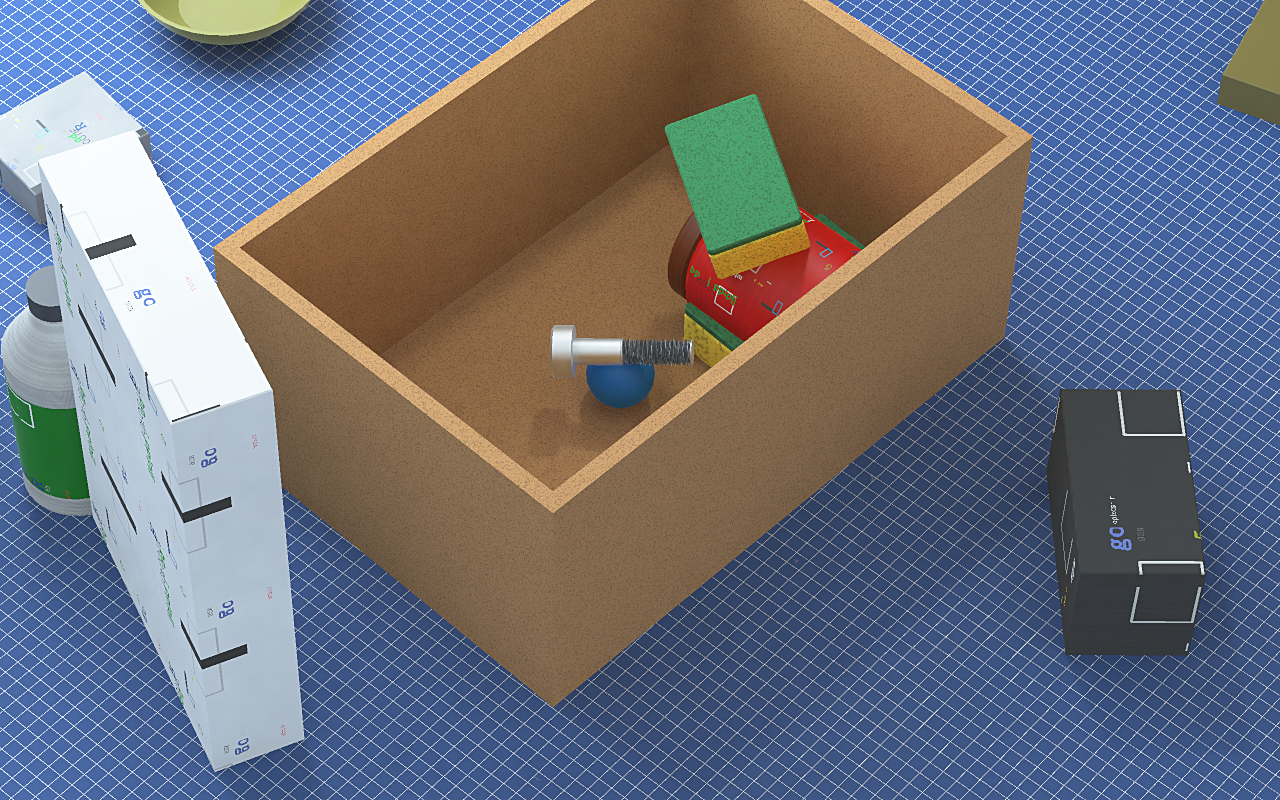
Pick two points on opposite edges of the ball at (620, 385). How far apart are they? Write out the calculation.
Physical span: about 3.7 cm
Edges: (588, 385), (652, 385)
Span in the image = 652 - 588 = 64 px
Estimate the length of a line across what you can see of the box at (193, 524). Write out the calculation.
Physical span: about 34.8 cm
Edges: (132, 131), (231, 765)
Span in the image = sqrt((231 - 132)^2 + (765 - 131)^2) = 642 px
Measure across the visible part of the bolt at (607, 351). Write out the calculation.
Physical span: about 8.2 cm
Edges: (550, 351), (693, 351)
Span in the image = 693 - 550 = 143 px
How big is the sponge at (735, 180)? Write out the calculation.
Physical span: about 9.4 cm
Edges: (710, 110), (765, 263)
Span in the image = sqrt((765 - 710)^2 + (263 - 110)^2) = 163 px
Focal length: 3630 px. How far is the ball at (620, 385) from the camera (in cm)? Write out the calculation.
Depth = focal length * physical span / span in the image = 3630 * 3.7 / 64 = 209.9 cm
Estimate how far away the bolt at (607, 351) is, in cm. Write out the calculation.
Depth = focal length * physical span / span in the image = 3630 * 8.2 / 143 = 208.2 cm
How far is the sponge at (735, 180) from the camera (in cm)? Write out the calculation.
Depth = focal length * physical span / span in the image = 3630 * 9.4 / 163 = 209.3 cm
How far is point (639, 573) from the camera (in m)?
1.965
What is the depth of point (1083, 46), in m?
2.320
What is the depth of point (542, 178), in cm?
216.2
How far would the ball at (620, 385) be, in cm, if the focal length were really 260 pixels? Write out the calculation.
Depth = focal length * physical span / span in the image = 260 * 3.7 / 64 = 15.0 cm
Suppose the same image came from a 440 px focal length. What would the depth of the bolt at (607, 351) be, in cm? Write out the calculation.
Depth = focal length * physical span / span in the image = 440 * 8.2 / 143 = 25.2 cm
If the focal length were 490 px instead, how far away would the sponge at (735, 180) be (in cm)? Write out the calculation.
Depth = focal length * physical span / span in the image = 490 * 9.4 / 163 = 28.3 cm
